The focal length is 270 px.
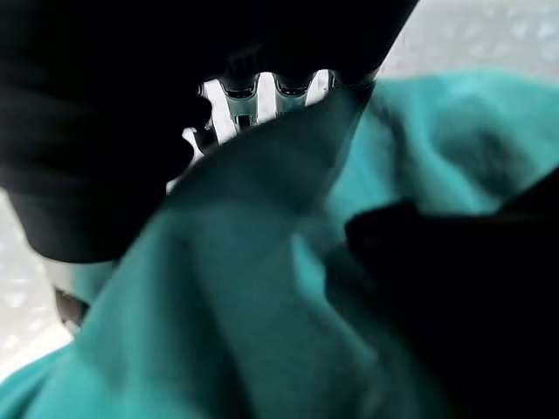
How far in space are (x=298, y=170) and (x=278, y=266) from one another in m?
0.037

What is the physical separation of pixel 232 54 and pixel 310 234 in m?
0.055

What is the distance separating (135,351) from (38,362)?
5.1 cm

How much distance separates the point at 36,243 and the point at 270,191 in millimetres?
60

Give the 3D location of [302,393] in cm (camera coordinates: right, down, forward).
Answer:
(0.7, 3.2, 5.2)

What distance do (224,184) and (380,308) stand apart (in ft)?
0.151

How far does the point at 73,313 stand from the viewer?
0.077 meters

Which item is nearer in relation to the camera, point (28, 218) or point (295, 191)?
point (28, 218)

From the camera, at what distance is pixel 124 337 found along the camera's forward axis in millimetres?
50

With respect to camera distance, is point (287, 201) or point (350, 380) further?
point (287, 201)

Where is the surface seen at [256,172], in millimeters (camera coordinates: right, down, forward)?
(-2, -13, 69)

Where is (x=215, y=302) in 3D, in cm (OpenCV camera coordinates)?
(-1.0, 1.6, 5.4)

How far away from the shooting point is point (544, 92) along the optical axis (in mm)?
122

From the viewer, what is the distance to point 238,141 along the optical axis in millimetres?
72

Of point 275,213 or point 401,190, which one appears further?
point 401,190

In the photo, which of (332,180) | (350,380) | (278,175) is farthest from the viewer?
(332,180)

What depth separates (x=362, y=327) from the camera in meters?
0.059

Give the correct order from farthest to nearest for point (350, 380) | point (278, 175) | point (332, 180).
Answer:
point (332, 180)
point (278, 175)
point (350, 380)

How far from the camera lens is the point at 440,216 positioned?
77mm

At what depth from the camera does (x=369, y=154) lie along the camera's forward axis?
0.111 metres

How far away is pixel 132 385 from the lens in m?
0.049

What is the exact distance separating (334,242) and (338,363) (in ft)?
0.139

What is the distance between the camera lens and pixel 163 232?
0.057 metres
